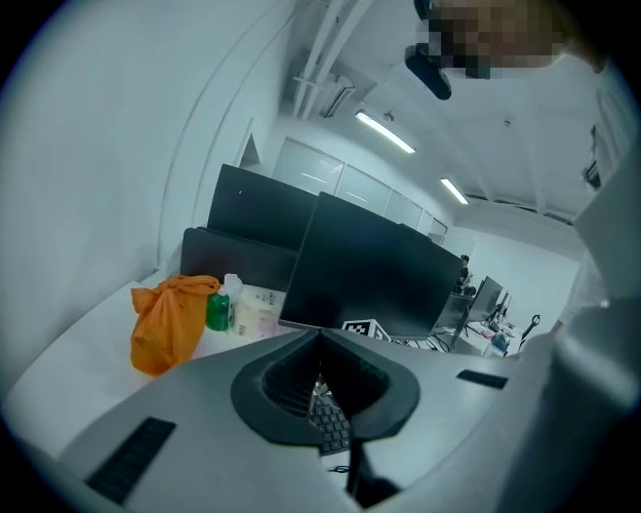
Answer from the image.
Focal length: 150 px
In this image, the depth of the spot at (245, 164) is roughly 2208mm.
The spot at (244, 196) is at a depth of 477mm.
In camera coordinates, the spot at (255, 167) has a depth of 2276mm.
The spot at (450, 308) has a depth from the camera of 865mm.
